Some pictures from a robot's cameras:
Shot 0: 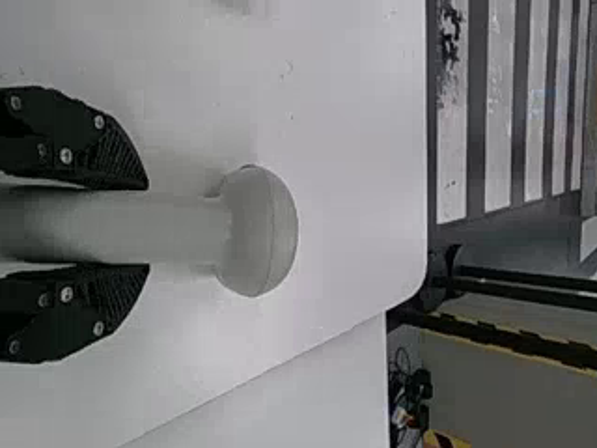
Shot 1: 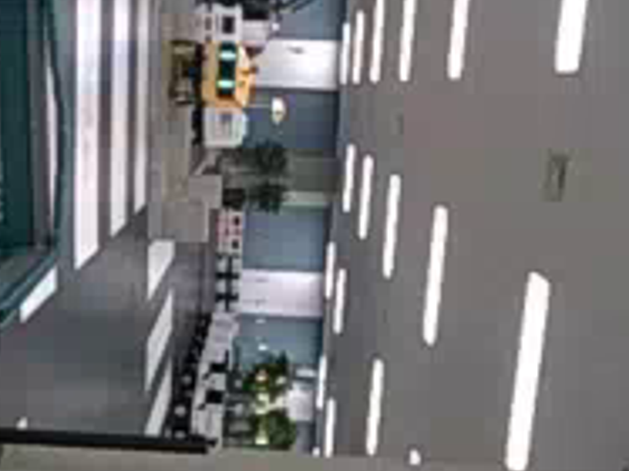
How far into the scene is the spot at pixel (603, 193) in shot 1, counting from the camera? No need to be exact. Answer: Approx. 367 centimeters
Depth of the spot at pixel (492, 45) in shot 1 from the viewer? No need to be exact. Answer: Approx. 550 centimeters
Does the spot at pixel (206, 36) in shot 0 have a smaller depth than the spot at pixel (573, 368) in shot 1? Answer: Yes
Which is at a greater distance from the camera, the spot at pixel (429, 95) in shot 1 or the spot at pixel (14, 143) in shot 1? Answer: The spot at pixel (429, 95) in shot 1
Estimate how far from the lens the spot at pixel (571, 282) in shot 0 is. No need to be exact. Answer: Approx. 206 centimeters
